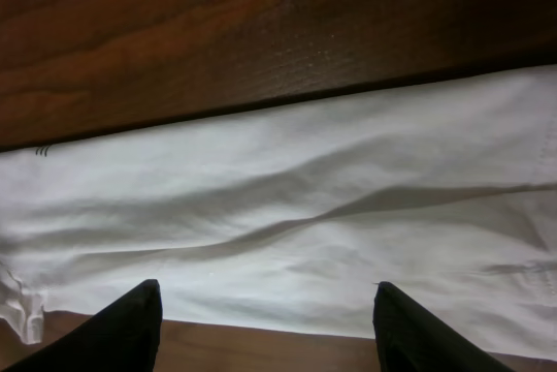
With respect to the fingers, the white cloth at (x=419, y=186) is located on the right.
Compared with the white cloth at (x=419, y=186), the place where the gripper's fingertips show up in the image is lower.
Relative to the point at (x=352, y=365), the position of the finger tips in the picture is higher.
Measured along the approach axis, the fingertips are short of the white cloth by 7.4 cm.
